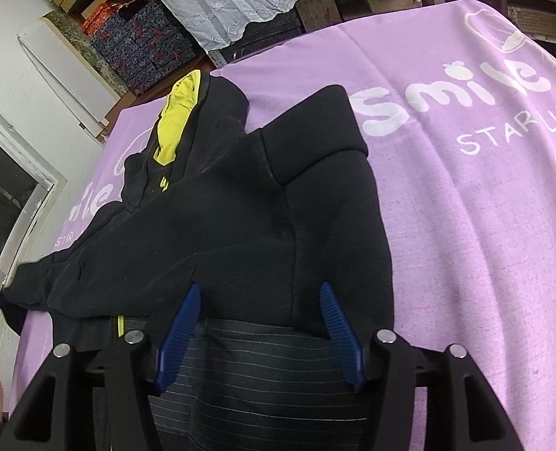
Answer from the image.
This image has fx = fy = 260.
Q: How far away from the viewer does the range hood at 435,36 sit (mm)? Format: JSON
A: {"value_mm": null}
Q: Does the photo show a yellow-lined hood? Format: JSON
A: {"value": true}
